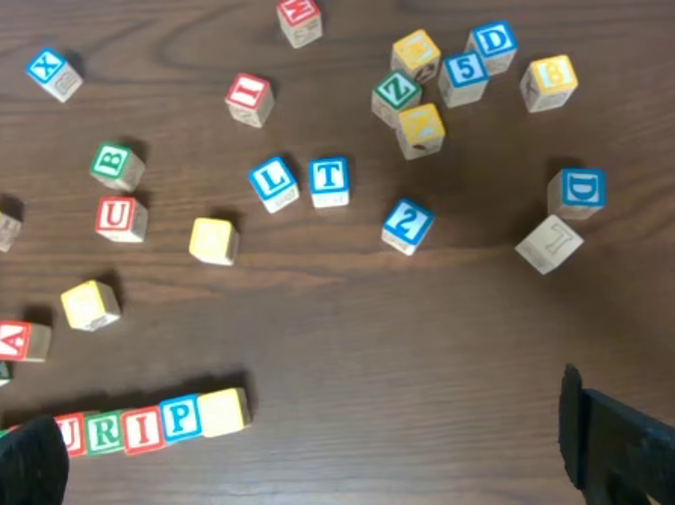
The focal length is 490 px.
The separation between the fingertips and the yellow cube at column 224, row 416 measures 11.1in.
Looking through the camera, the yellow-faced cube at column 214, row 241 is about 15.4in away.
The gripper's remaining advance to be level with the blue-faced cube at column 409, row 219 is 11.3in.
